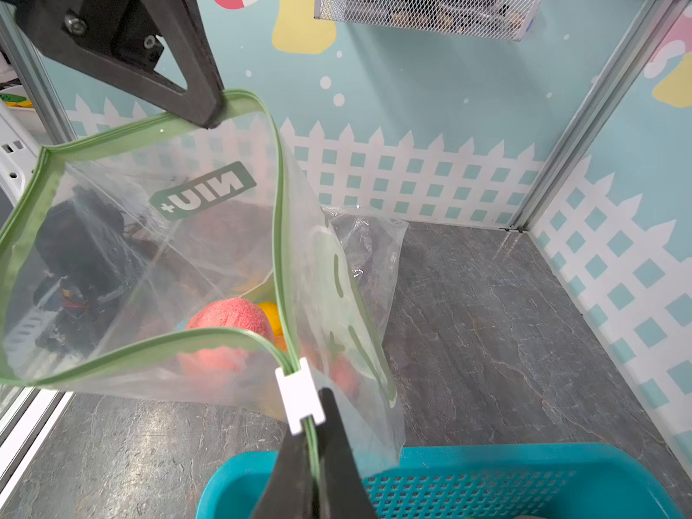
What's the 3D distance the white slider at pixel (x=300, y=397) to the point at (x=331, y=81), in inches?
Approx. 21.5 in
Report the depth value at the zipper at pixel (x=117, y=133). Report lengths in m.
Approx. 0.136 m
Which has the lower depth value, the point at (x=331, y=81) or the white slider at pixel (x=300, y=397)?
The white slider at pixel (x=300, y=397)
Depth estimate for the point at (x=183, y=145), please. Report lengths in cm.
Approx. 14.4 cm
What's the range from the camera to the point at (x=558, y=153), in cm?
Approx. 60.5 cm
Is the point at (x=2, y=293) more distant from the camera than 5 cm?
Yes
